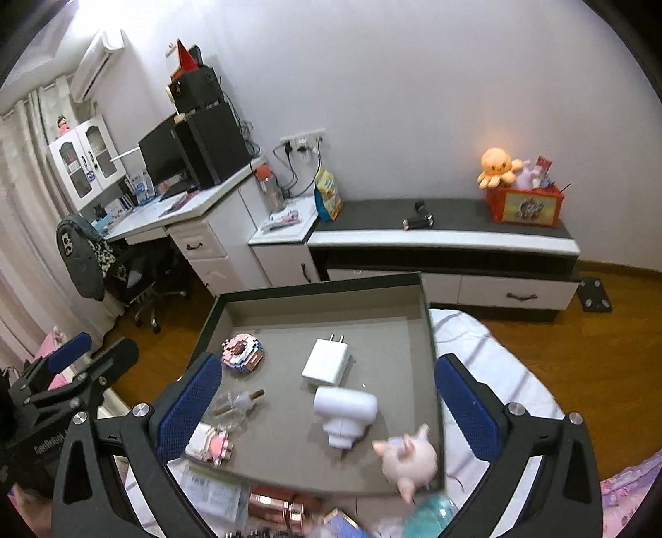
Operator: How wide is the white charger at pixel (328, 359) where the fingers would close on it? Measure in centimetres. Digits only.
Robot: 4
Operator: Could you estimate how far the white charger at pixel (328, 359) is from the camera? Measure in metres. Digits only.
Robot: 0.27
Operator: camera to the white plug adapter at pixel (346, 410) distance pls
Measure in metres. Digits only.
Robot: 0.20
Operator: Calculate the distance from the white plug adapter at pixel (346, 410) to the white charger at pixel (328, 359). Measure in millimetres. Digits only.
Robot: 79
